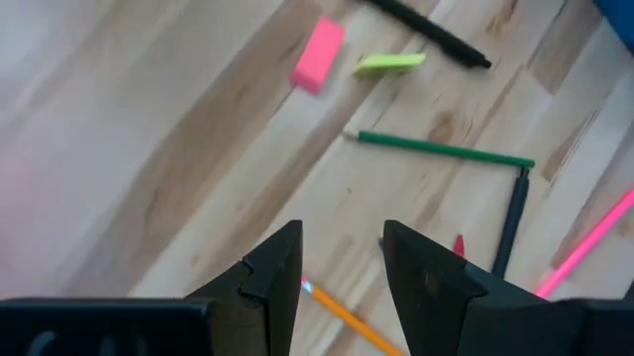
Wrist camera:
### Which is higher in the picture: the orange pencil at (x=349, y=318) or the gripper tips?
In the picture, the gripper tips appear higher than the orange pencil at (x=349, y=318).

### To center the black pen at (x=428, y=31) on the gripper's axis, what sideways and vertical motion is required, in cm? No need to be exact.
You'd move 7 centimetres right and 8 centimetres up.

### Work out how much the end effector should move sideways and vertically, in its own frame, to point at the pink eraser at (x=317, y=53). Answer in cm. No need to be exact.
Go 1 centimetre left and 6 centimetres up.

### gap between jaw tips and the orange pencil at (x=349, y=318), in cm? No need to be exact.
15 centimetres away.

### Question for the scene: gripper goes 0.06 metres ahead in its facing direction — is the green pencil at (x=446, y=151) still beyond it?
yes

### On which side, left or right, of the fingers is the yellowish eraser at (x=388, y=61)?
The answer is right.

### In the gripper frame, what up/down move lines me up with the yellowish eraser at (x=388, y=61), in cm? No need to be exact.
You'd move 6 centimetres up.

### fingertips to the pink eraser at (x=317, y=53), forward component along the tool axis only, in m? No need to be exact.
Looks like 0.14 metres.

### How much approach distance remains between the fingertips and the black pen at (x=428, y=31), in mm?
About 174 millimetres, forward only.

